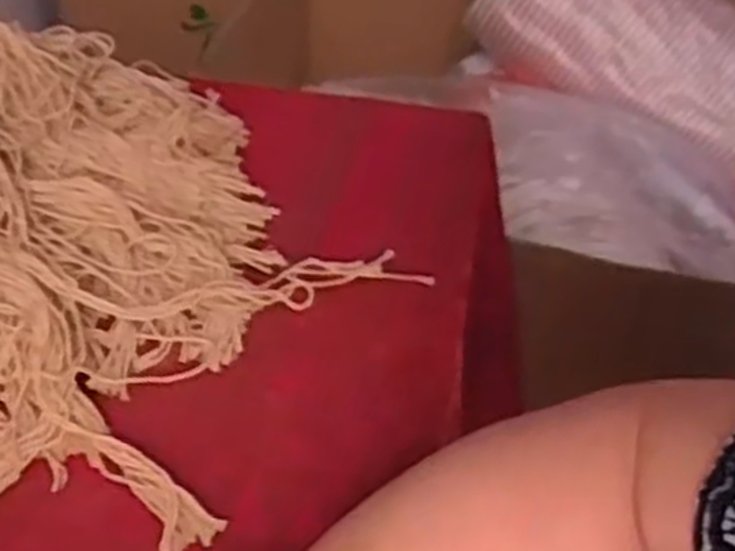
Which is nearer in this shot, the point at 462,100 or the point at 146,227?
the point at 146,227

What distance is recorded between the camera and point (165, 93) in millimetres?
587

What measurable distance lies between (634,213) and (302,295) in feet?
1.544

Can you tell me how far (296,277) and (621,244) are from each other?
0.453m

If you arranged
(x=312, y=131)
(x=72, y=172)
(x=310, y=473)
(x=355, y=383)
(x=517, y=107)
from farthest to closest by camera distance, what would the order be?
(x=517, y=107) > (x=312, y=131) > (x=72, y=172) > (x=355, y=383) > (x=310, y=473)

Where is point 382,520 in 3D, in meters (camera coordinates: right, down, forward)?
(0.005, 0.086, 0.351)

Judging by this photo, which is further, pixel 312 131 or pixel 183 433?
pixel 312 131

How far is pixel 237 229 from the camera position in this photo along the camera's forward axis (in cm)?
53.2

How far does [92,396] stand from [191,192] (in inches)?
5.40

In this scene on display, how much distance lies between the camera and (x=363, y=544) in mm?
343

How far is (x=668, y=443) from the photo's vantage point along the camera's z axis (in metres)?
0.367

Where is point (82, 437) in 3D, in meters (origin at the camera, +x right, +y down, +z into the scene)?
(-0.124, 0.071, 0.424)

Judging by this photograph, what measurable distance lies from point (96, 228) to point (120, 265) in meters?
0.027

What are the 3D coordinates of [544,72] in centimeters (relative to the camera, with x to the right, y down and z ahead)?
(17.9, -20.6, 103.1)

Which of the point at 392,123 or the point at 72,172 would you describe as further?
the point at 392,123

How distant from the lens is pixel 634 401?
15.24 inches

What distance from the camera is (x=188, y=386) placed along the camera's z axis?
454mm

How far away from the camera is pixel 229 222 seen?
53.4 cm

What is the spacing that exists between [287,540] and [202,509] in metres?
0.037

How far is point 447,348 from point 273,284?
0.309ft

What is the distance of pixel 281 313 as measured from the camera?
1.635ft

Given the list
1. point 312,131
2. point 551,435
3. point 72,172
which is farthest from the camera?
point 312,131

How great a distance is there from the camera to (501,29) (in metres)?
1.038
